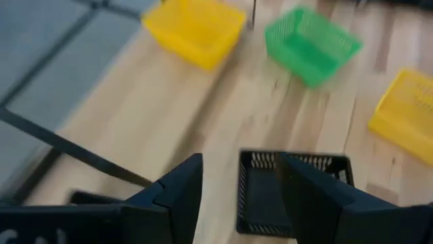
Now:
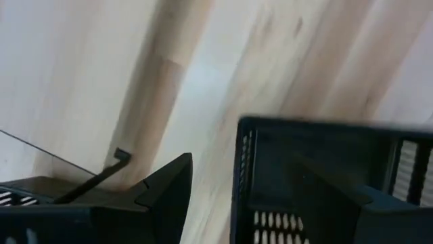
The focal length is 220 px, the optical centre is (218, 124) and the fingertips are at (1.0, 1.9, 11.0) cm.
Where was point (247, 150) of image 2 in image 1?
[245, 176]
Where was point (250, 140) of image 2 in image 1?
[246, 169]
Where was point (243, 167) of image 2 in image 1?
[242, 190]
